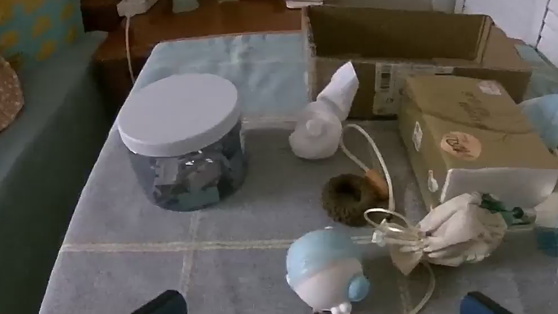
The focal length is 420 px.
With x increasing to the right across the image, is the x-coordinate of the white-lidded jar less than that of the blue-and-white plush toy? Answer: yes
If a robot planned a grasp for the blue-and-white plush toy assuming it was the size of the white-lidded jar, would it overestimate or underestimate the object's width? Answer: overestimate
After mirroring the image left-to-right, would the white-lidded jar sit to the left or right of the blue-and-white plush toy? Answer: right
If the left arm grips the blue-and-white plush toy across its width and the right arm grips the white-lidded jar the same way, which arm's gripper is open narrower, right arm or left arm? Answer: left arm
